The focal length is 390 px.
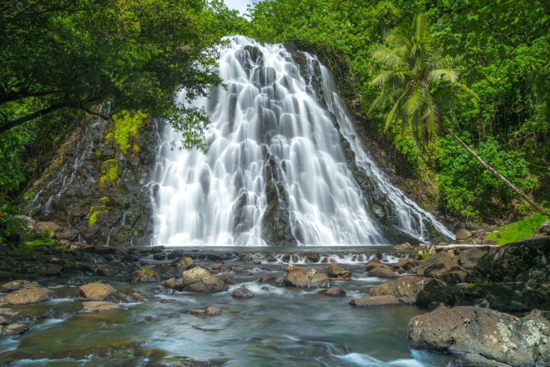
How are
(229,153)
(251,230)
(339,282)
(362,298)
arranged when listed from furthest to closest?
(229,153), (251,230), (339,282), (362,298)

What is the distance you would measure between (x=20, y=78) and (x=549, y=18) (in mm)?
12101

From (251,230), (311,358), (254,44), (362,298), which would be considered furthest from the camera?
(254,44)

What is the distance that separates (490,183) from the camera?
25.0 meters

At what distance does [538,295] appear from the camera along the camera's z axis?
288 inches

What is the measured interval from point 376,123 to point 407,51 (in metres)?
14.5

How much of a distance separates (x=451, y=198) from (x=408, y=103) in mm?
11844

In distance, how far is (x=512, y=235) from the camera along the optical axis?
17328mm

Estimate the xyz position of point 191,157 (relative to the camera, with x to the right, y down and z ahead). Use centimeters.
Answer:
(-535, -165, 2483)

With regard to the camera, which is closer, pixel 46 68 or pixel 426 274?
pixel 46 68

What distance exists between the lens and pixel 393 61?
1909 centimetres

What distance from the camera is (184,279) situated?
1054 centimetres

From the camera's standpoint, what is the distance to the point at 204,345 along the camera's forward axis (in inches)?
253

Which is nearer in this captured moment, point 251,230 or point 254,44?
point 251,230

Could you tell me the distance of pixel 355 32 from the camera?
1513 inches

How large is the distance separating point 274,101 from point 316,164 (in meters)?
6.33

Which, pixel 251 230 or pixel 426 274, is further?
pixel 251 230

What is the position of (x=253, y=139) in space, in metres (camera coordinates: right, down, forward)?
(-1.41, -2.93, 25.73)

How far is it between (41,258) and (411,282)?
1160cm

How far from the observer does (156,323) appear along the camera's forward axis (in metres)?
7.64

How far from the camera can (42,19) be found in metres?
9.73

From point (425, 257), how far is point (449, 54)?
9.43 m

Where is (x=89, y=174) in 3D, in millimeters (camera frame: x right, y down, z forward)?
(-10750, -529, 22438)
